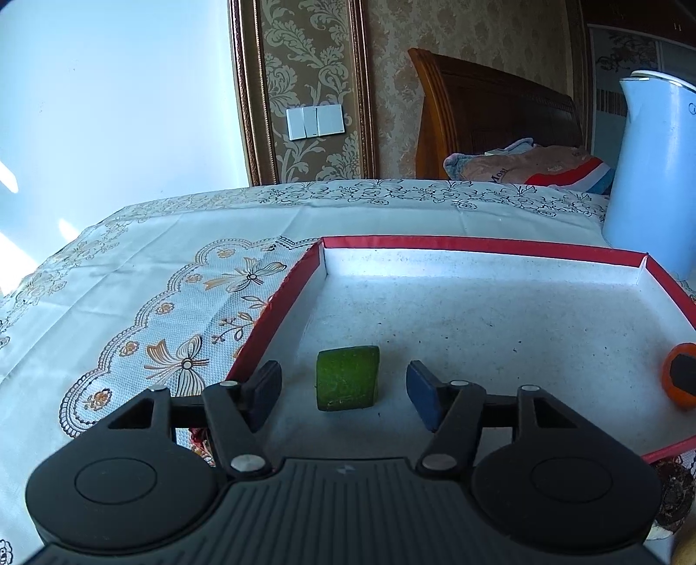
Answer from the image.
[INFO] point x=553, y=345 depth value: 180 mm
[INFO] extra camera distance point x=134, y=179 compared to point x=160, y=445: 623 mm
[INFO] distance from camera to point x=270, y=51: 661 mm
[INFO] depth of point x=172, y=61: 579 mm
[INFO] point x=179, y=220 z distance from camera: 455 mm
